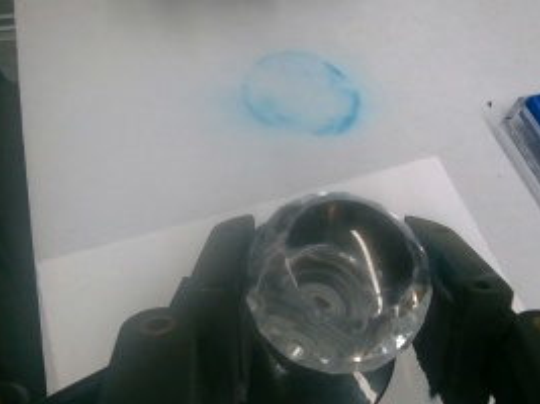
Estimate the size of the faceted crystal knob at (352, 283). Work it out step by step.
Physical size ≈ 3.5 cm
Endpoints: (249, 283), (429, 283)
Apparent size = 429 − 249 = 180 px
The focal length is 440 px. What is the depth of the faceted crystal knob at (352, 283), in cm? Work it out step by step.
Distance = focal length × physical size / apparent size = 440 × 3.5 / 180 = 8.6 cm
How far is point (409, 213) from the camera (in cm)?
16.2
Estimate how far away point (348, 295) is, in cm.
8.6
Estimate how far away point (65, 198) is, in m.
0.150
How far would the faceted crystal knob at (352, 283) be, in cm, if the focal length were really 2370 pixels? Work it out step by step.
Distance = focal length × physical size / apparent size = 2370 × 3.5 / 180 = 46.1 cm
